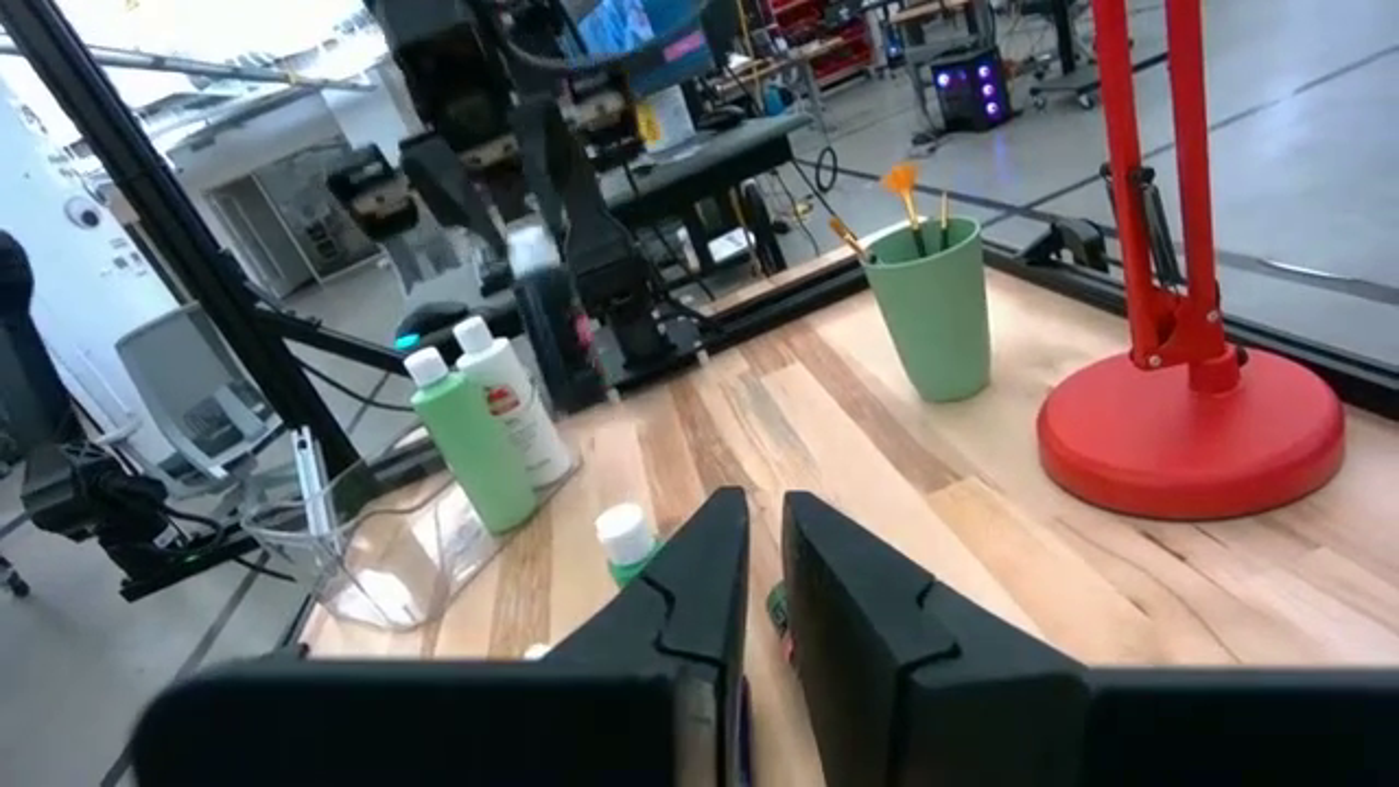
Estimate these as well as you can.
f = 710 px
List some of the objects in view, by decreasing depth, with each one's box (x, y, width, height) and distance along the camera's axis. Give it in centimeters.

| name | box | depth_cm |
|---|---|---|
| gray office chair | [116, 304, 166, 194] | 275.3 |
| clear plastic container | [243, 463, 260, 169] | 65.1 |
| white paint bottle | [452, 317, 121, 171] | 60.0 |
| green paint bottle | [404, 348, 134, 188] | 58.7 |
| green cup | [863, 219, 127, 183] | 50.3 |
| red desk lamp | [1038, 0, 306, 520] | 39.0 |
| green paint bottle | [595, 503, 67, 83] | 37.7 |

